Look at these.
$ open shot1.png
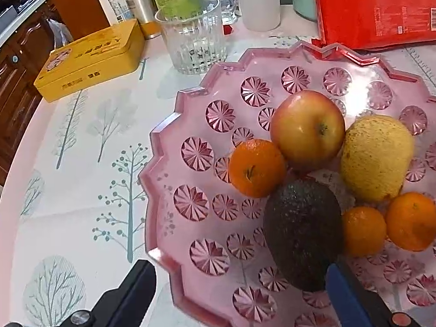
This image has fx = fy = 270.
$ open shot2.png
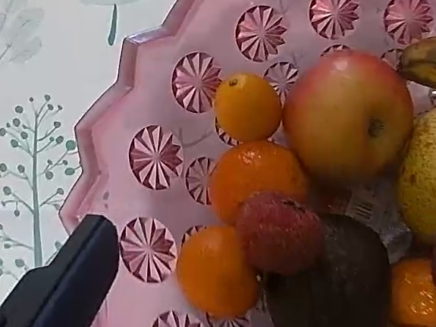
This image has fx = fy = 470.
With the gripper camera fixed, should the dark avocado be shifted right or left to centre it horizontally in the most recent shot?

left

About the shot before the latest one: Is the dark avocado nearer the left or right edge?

right

